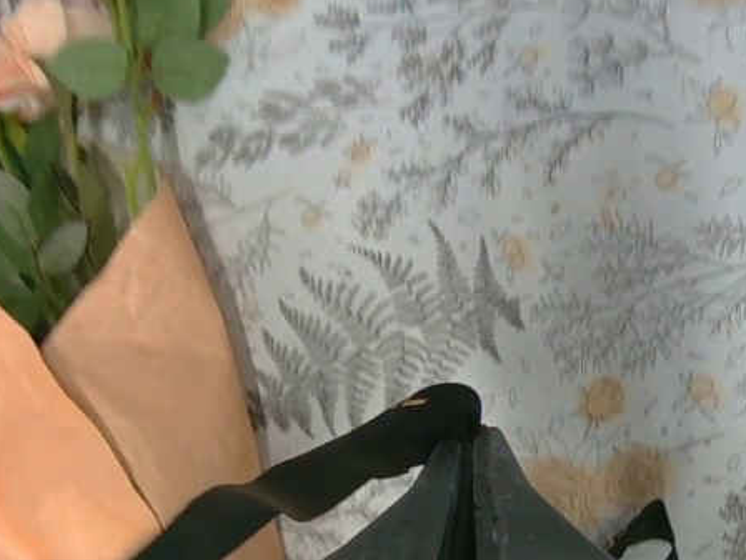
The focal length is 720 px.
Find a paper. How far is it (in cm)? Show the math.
Position in the image: (140, 359)
Edge pixels: (69, 392), (224, 329)
Size in the image = √((224 − 69)² + (392 − 329)²) = 167 px
Real size ≈ 7.4 cm
Distance from the camera = focal length × real size ÷ size in the image = 720 × 7.4 ÷ 167 = 31.9 cm
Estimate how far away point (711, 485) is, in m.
0.327
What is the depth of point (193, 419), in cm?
32.9
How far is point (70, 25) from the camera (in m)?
0.356
